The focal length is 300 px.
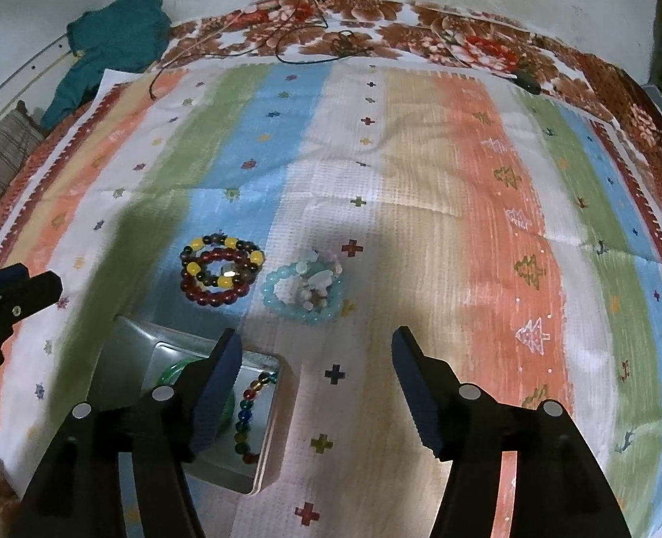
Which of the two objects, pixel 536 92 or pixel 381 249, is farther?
pixel 536 92

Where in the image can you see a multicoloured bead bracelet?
(244, 412)

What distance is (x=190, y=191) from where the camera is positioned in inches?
13.11

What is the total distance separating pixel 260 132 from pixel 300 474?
408 mm

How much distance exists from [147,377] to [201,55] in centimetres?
75.3

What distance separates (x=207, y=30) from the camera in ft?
2.035

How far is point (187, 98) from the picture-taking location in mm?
459

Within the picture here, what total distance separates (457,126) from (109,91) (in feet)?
2.735

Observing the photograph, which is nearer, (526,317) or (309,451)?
(309,451)

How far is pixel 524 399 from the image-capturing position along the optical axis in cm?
20.5

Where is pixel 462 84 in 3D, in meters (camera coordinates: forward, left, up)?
(0.457, -0.256, 0.352)

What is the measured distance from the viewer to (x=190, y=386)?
0.078 m

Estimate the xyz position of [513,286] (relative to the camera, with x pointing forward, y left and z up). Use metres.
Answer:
(0.258, -0.180, -0.018)

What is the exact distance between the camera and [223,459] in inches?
7.53

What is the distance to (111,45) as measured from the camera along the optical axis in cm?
50.6

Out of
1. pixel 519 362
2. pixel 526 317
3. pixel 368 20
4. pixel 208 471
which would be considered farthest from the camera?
pixel 368 20

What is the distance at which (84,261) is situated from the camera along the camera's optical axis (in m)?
0.284

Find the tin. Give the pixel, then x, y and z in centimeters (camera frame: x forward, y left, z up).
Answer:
[268,431], at (15.2, 3.5, -9.4)

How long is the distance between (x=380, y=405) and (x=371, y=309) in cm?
8.1
